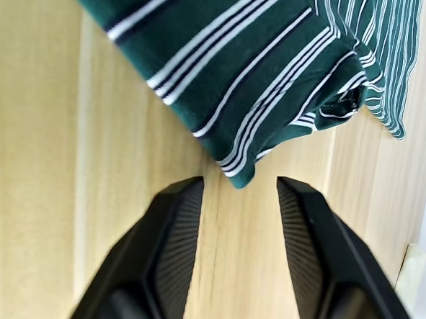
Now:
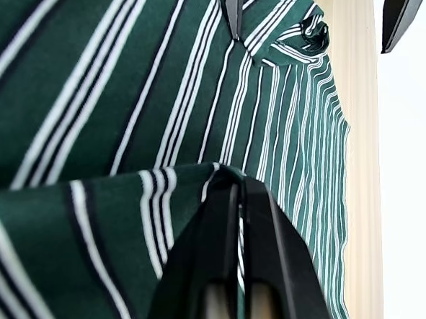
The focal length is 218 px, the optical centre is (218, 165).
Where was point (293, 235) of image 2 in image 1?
on the gripper
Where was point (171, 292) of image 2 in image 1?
on the gripper
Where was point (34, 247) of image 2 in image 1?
on the gripper
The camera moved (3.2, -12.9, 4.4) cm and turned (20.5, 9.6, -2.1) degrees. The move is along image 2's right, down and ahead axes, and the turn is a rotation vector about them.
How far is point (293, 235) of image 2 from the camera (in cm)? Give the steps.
Same point in image 1: it moves with the camera, so can't triangulate
Estimated depth ≈ 6.5 cm
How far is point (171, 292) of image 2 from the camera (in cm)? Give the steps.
Same point in image 1: it moves with the camera, so can't triangulate
Estimated depth ≈ 5.6 cm
